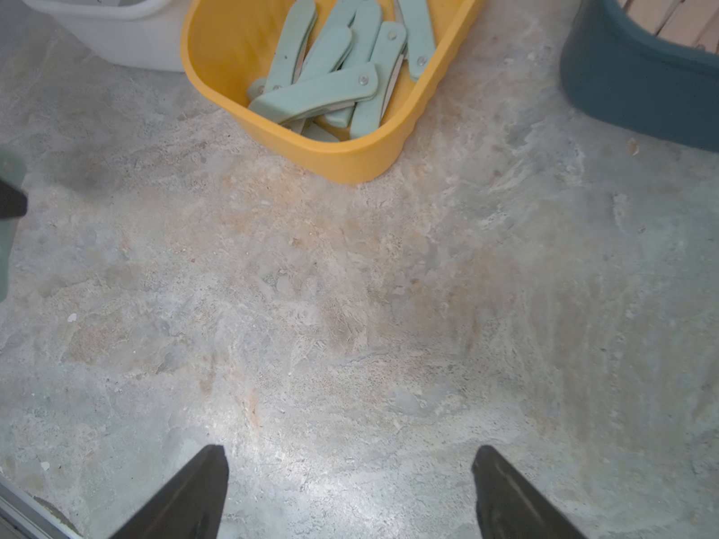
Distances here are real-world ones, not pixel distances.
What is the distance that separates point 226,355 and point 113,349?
0.336 ft

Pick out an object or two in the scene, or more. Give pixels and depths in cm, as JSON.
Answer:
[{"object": "desk", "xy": [348, 279], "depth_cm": 22.8}]

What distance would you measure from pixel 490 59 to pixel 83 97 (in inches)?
14.86

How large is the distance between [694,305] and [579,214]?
84 mm

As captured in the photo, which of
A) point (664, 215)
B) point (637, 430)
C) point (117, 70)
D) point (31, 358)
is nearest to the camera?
point (637, 430)

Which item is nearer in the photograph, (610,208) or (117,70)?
(610,208)

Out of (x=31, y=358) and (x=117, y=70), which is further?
(x=117, y=70)

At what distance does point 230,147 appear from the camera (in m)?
0.263

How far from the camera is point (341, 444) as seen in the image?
0.206 metres

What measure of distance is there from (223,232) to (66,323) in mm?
159

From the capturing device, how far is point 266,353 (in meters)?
0.225

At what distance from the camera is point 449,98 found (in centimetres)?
24.5

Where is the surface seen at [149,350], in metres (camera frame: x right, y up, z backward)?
(-0.172, -0.062, -0.236)

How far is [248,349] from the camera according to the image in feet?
0.744

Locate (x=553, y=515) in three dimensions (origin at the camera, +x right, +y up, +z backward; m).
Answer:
(0.042, -0.050, -0.065)

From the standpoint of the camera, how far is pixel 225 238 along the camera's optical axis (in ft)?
0.811

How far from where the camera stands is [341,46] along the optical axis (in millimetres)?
244

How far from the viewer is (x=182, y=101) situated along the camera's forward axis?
0.278 m
